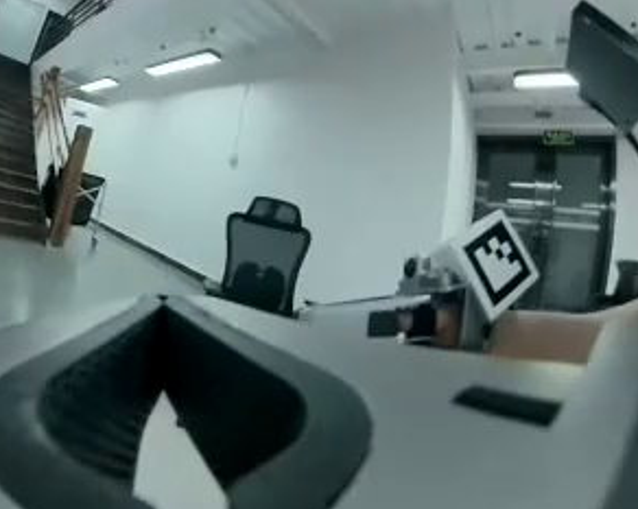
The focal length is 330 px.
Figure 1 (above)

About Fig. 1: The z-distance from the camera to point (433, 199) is 2.41 m.
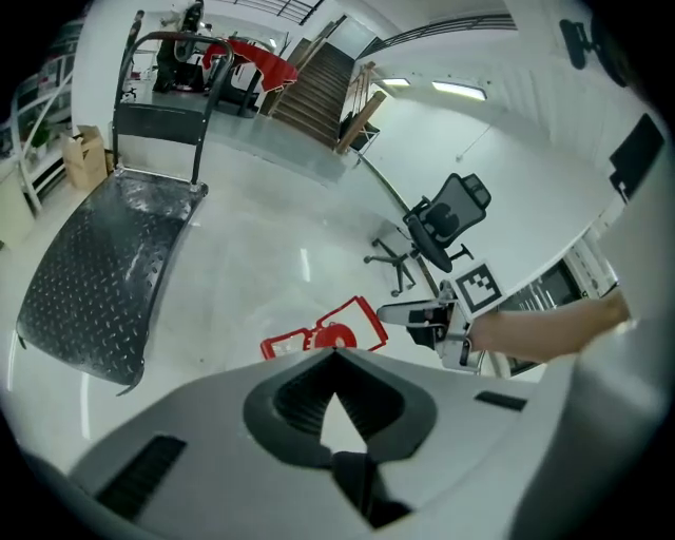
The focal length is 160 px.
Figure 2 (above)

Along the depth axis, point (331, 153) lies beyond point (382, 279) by 0.81 m.
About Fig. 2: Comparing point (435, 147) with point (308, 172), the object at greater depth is point (435, 147).
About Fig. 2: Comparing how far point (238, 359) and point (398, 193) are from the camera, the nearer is point (238, 359).
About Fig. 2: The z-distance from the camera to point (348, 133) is 2.15 m.
